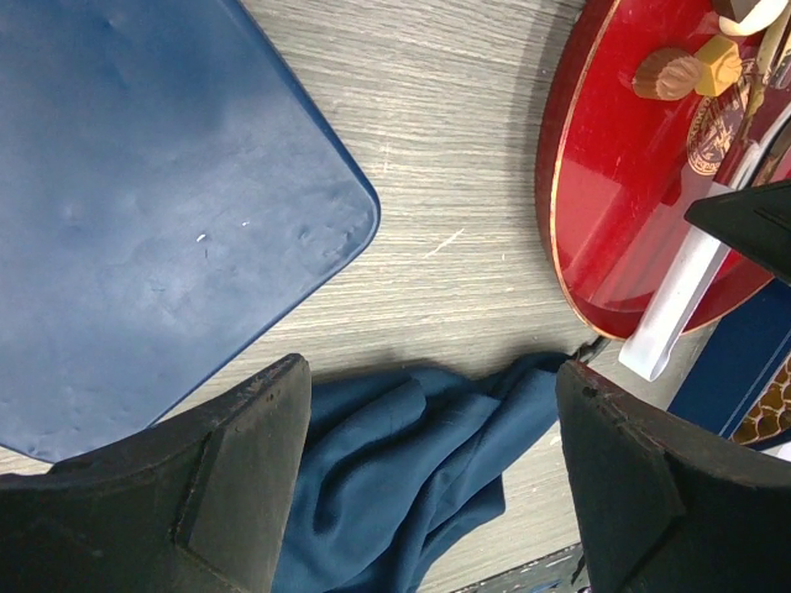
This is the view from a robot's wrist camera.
Q: If you guide a person facing the camera toward the red tray at (630,148) by clock directions, with 12 straight ahead, is it closer to 3 o'clock or 9 o'clock?
A: 9 o'clock
Q: If the red tray at (630,148) were pushed a little toward the left edge of the frame, would it get farther from the centre?
A: no
Q: Which thirds line would the gold emblem have to cross the centre of the frame to reach: left or right?
A: left
Q: Is nudging the gold emblem to the left in the camera frame the way to close the gap between it and the gripper?
A: yes
